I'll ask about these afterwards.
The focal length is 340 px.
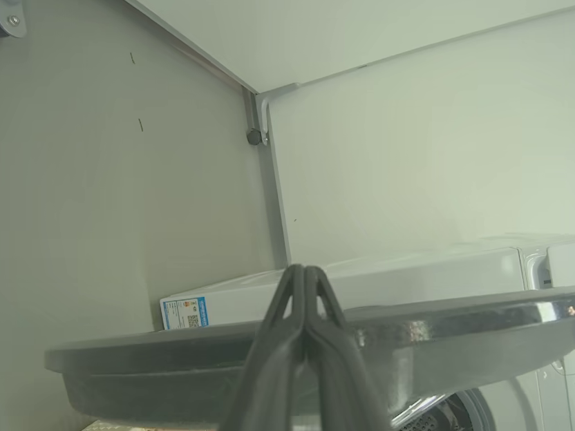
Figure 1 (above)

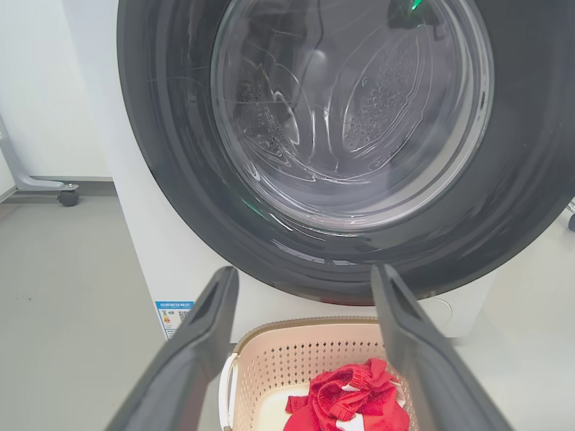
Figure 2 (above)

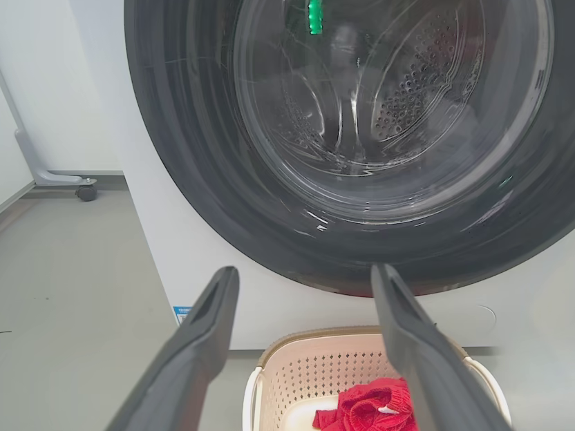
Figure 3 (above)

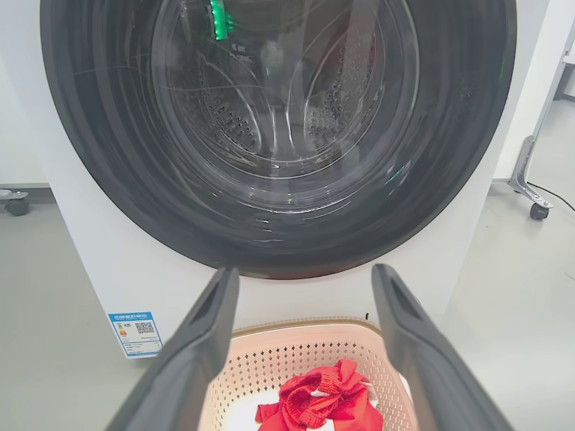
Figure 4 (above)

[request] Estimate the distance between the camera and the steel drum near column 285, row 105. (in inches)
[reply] 16.2in
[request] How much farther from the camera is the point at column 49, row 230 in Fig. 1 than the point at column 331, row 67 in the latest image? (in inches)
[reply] 6.1in
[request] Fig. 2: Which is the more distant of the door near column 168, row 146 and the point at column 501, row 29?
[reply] the door near column 168, row 146
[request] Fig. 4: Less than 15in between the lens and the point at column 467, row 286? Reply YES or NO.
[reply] NO
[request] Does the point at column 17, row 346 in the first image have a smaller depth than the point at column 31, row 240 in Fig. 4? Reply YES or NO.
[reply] YES
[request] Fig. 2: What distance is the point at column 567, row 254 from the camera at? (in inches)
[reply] 34.3in
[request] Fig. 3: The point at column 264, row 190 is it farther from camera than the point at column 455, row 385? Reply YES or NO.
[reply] YES
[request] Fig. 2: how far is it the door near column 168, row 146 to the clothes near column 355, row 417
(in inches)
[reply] 15.1in
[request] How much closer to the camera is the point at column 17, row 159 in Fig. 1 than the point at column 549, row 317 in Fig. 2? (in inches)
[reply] 6.4in
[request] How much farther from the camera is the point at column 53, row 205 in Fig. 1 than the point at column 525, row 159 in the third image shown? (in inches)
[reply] 8.8in
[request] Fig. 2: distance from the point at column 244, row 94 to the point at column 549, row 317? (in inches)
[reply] 29.5in
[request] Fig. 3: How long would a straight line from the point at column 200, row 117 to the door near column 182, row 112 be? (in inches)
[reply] 0.8in
